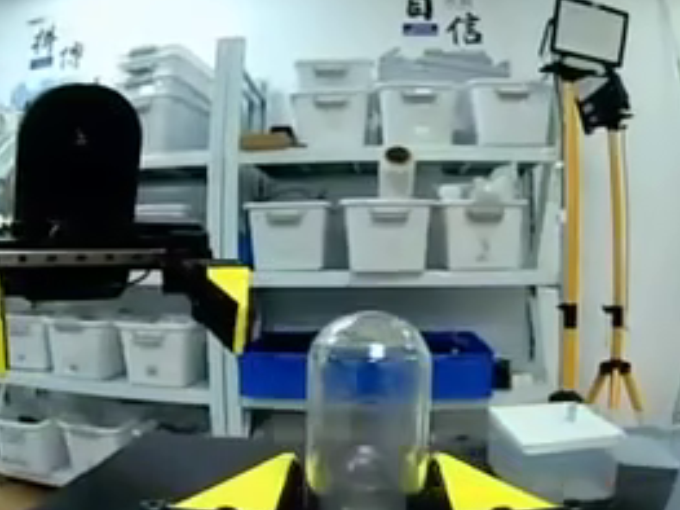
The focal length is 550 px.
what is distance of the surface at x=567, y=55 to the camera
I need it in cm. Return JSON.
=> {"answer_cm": 154.8}
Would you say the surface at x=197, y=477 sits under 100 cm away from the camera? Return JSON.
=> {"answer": true}
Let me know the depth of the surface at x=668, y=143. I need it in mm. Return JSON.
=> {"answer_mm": 2213}
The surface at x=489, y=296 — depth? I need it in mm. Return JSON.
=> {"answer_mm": 2269}
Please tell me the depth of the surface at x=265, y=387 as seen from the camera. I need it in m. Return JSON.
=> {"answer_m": 1.775}
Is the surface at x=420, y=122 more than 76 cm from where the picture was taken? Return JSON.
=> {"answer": true}
